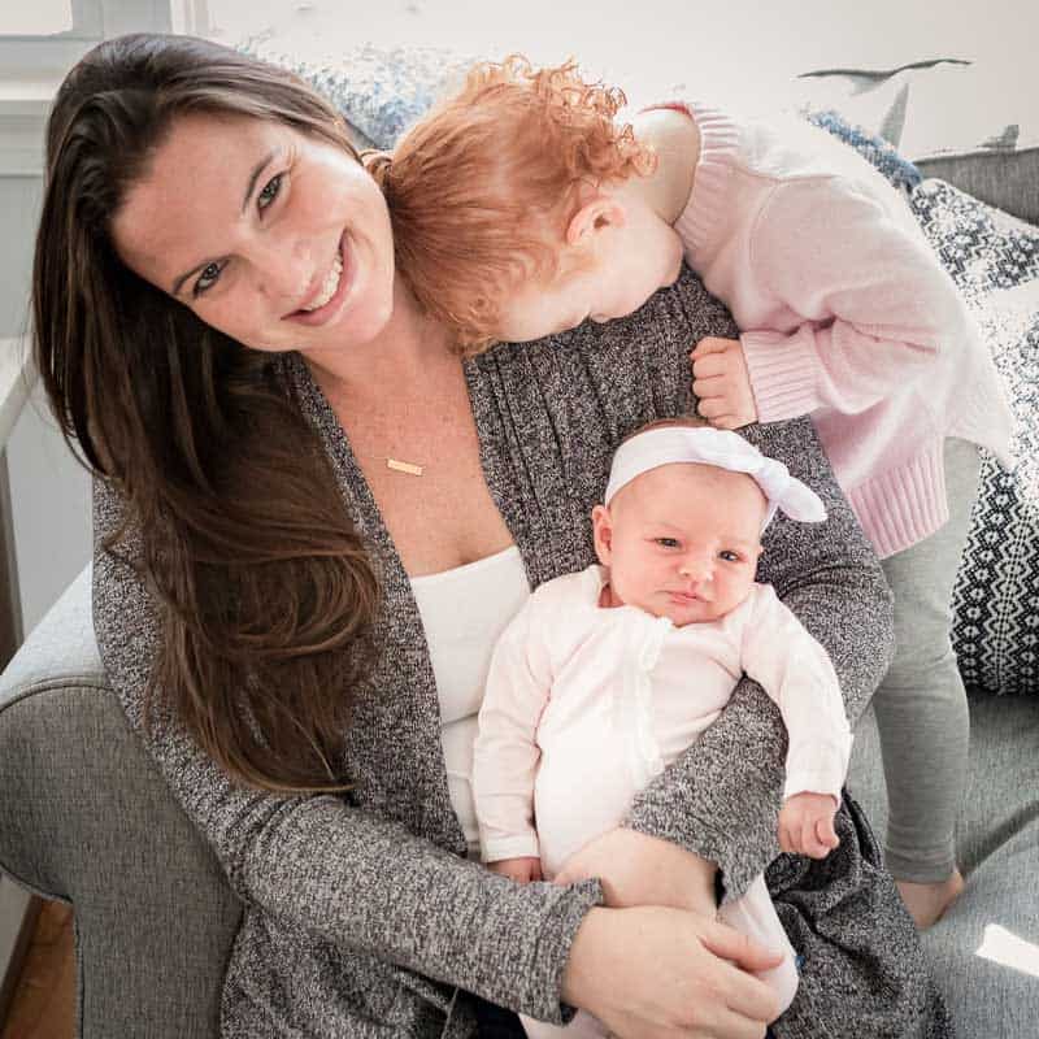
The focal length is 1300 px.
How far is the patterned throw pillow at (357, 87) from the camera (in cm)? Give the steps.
Opposite edges: (245, 48), (470, 61)
Real span: about 30.2 cm
Apparent span = sqrt((470 - 245)^2 + (61 - 48)^2) = 225 px
Distance = focal length * real span / apparent span = 1300 * 30.2 / 225 = 174.5 cm
